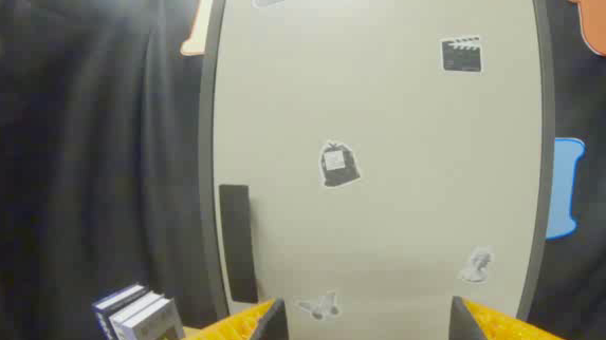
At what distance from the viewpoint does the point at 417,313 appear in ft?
1.119

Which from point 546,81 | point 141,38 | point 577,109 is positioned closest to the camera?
point 546,81

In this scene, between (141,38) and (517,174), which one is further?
(141,38)

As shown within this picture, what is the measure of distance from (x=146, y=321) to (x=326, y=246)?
1.563 feet

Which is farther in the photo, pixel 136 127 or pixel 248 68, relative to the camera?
pixel 136 127

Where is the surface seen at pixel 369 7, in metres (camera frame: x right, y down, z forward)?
(0.062, -0.197, 0.324)

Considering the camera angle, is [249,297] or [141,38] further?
[141,38]

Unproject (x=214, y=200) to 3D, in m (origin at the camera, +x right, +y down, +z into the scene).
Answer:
(-0.097, 0.037, 0.366)

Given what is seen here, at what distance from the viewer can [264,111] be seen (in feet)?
1.151

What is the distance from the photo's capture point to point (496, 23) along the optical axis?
0.301 m

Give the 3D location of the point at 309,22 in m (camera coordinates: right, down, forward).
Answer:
(0.000, -0.177, 0.337)

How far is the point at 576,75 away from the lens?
62.4 cm

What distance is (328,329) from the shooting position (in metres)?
0.359

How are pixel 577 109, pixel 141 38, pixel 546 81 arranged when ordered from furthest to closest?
pixel 141 38 → pixel 577 109 → pixel 546 81

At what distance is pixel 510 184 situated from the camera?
1.031 feet

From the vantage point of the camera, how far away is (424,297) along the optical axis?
339 mm

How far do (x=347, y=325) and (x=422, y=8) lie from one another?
1.344 ft

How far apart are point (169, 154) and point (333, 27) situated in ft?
2.402

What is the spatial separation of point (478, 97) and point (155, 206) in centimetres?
90.0

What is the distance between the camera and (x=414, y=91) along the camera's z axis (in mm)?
324

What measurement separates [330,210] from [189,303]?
81.0 cm

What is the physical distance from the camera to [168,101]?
93.2 cm

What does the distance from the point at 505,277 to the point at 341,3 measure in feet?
1.285
